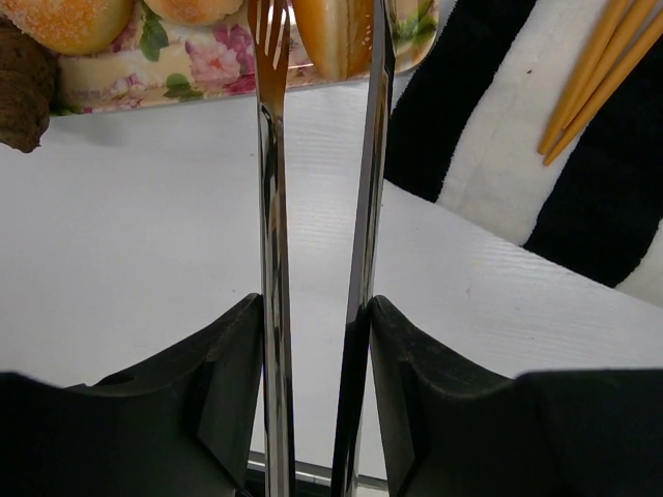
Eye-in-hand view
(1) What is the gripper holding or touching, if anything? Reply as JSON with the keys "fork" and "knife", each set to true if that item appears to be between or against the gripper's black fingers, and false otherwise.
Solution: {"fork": true, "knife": true}
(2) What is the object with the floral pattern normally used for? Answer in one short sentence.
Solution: It is normally used for holding or serving food.
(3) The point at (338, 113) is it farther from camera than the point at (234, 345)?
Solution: Yes.
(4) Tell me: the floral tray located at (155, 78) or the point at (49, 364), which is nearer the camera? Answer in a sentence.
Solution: Of the floral tray located at (155, 78) and the point at (49, 364), the shallower in depth is the floral tray located at (155, 78).
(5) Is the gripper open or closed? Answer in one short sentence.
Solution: The gripper is open, with a gap between its two black fingers.
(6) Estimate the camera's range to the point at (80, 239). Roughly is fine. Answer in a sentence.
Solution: The picture puts the point at (80, 239) at a depth of 31 centimeters.
